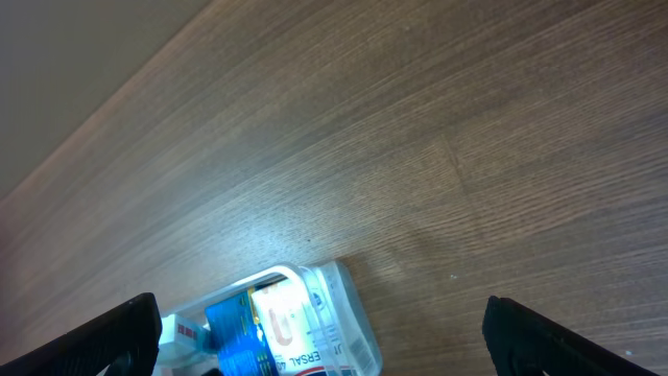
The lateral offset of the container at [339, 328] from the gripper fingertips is seven millimetres to the right.
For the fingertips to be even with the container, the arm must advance one hundred forty-four millimetres.
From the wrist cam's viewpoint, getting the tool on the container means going down.
